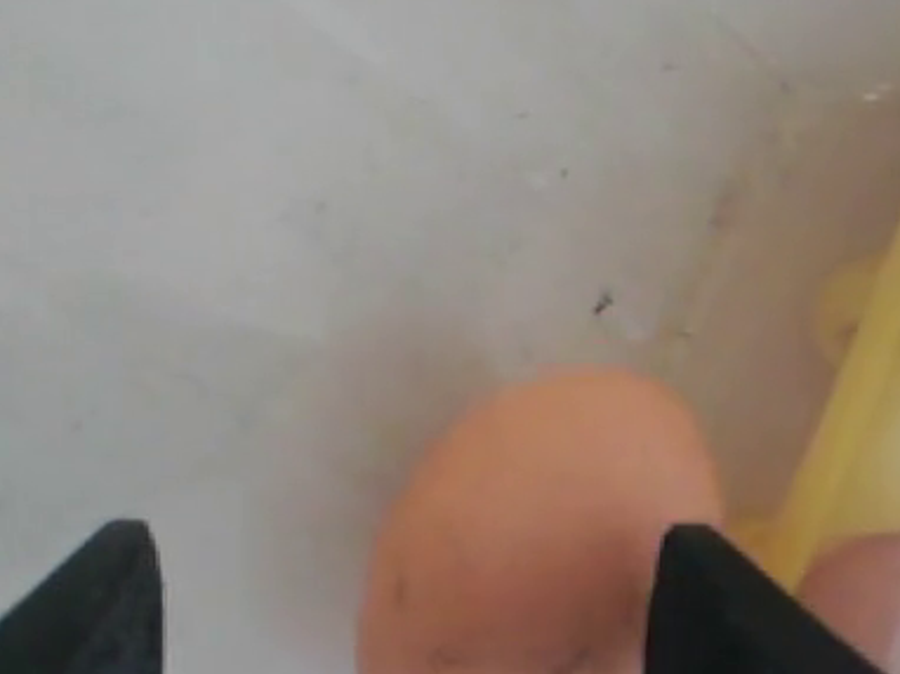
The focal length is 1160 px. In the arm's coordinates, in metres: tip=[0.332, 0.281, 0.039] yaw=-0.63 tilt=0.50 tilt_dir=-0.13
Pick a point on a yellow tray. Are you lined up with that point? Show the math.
Yellow tray: at (894, 415)
Where the gripper would land: (289, 502)
Gap right in the picture: about 0.072 m
Gap up in the picture: about 0.014 m
Picture right, in the arm's axes = (cos(yaw), sin(yaw)) = (cos(-0.63), sin(-0.63)) = (0.808, -0.589)
Picture up, in the arm's axes = (-sin(yaw), cos(yaw)) = (0.589, 0.808)
Move = gap right * picture right + gap up * picture up = 0.072 * (0.808, -0.589) + 0.014 * (0.589, 0.808) = (0.066, -0.031) m
Goal = tip + move = (0.332, 0.281) + (0.066, -0.031) = (0.398, 0.250) m
Distance to move = sqrt(0.066^2 + (-0.031)^2) = 0.073 m
Lined up (within 0.02 m)? 0.073 >= 0.02, so no
